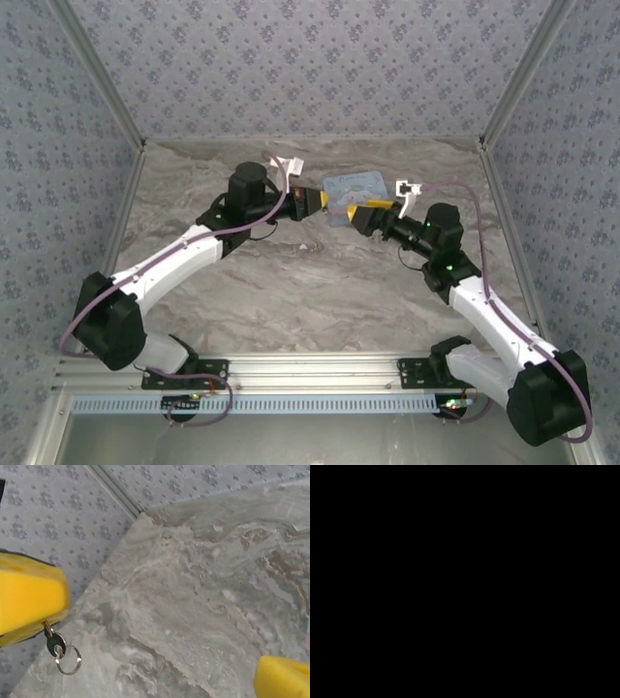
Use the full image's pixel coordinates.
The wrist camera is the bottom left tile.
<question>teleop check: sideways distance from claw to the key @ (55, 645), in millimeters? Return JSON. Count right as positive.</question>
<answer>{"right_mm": -33}</answer>
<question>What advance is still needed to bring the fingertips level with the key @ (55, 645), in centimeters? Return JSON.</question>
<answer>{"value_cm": 5.3}</answer>
